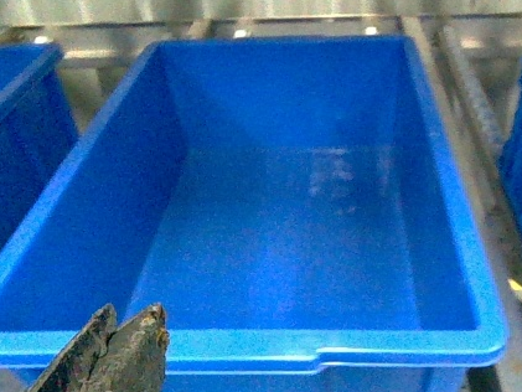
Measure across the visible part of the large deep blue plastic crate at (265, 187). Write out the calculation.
Actual size ≈ 35.2 cm
Opposite edges: (9, 245), (479, 238)
Apparent size = sqrt((479 - 9)^2 + (245 - 238)^2) = 470 px
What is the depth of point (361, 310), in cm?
52.8
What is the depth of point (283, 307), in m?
0.532
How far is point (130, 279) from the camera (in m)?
0.539
